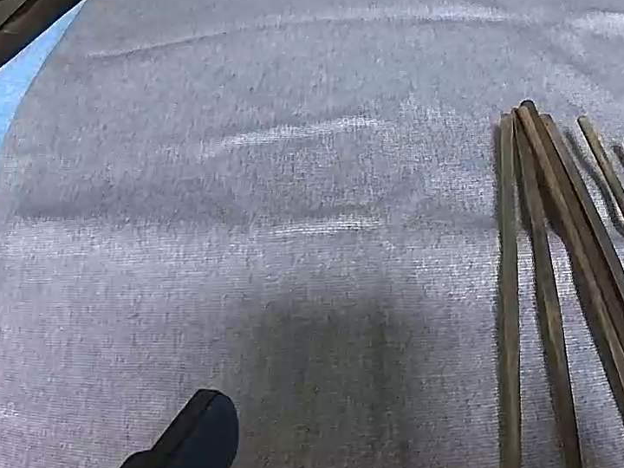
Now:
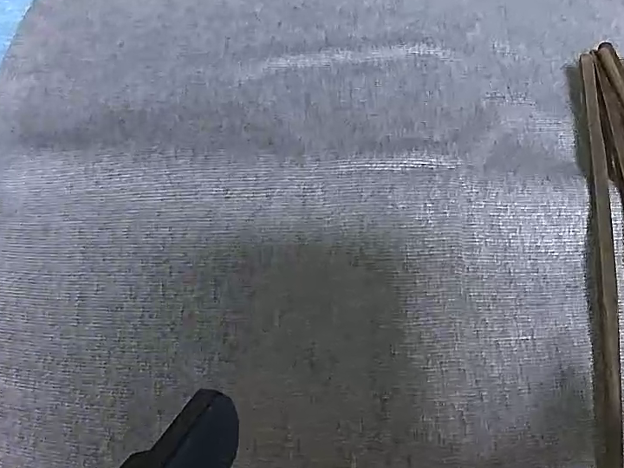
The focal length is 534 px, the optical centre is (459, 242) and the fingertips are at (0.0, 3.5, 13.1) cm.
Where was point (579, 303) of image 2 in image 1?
[488, 345]
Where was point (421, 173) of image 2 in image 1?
[346, 235]
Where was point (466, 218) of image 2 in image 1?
[385, 272]
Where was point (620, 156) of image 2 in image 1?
[531, 208]
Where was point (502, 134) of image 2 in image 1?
[425, 195]
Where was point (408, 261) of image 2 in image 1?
[333, 312]
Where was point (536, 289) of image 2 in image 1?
[447, 334]
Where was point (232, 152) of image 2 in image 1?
[190, 222]
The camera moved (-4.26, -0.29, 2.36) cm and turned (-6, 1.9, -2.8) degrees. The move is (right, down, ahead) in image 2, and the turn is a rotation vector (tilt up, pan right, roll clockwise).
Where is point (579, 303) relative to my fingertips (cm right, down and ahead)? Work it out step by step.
In image 1: (488, 345)
Lens distortion: small
Corrected for the turn = (488, 345) rotated by (6, -1.9, 2.8) degrees = (466, 289)
Shift in x = 466 - 579 = -113 px
Pixels from centre = 466 - 459 = 7 px
Depth = (focal length * move right - pixels from centre * move ahead) / shift = (534 * (-4.26) - 7 * 2.36) / (-113) = (-2274.84 - 16.52) / (-113) = -2291.36 / (-113) = 20.3 cm
Right of the camera = (x - centre x) * depth / focal length = (579 - 459) * 20.3 / 534 = 4.6 cm
Down from the camera = (y - centre y) * depth / focal length = (303 - 242) * 20.3 / 534 = 2.3 cm
Offset = (right, down, depth) - fingertips = (4.6, 2.3, 20.3) - (0.0, 3.5, 13.1) = (4.6, -1.2, 7.2) cm
Between the fingers? no
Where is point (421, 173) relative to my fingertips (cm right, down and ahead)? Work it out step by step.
In image 1: (346, 235)
Lens distortion: small
Corrected for the turn = (346, 235) rotated by (6, -1.9, 2.8) degrees = (328, 172)
Shift in x = 328 - 421 = -93 px
Pixels from centre = 328 - 459 = -131 px
Depth = (focal length * move right - pixels from centre * move ahead) / shift = (534 * (-4.26) - (-131) * 2.36) / (-93) = (-2274.84 - (-309.16)) / (-93) = -1965.68 / (-93) = 21.1 cm
Right of the camera = (x - centre x) * depth / focal length = (421 - 459) * 21.1 / 534 = -1.5 cm
Down from the camera = (y - centre y) * depth / focal length = (173 - 242) * 21.1 / 534 = -2.7 cm
Offset = (right, down, depth) - fingertips = (-1.5, -2.7, 21.1) - (0.0, 3.5, 13.1) = (-1.5, -6.2, 8.0) cm
Between the fingers? no
